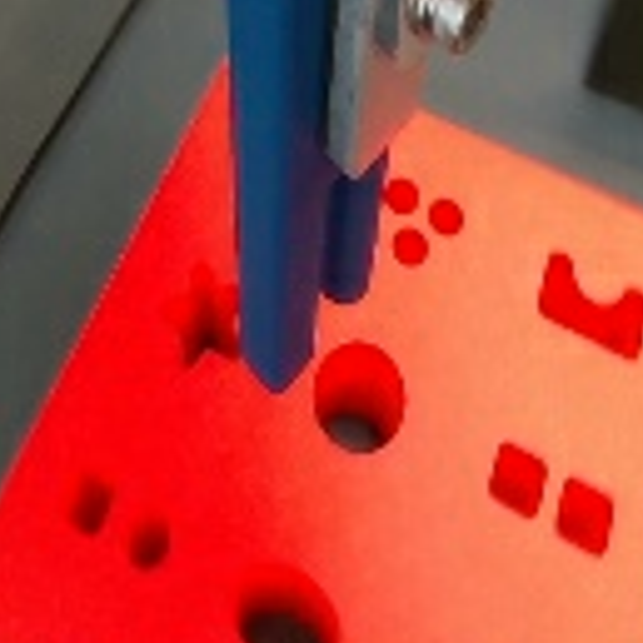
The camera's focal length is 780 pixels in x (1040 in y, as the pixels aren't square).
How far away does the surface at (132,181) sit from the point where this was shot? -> 397 mm.
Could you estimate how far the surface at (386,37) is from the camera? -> 118 mm.
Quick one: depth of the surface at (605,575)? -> 283 mm.
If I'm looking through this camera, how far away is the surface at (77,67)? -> 409 mm.
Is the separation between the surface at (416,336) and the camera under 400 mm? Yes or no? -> Yes.
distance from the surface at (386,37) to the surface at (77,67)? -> 331 mm.
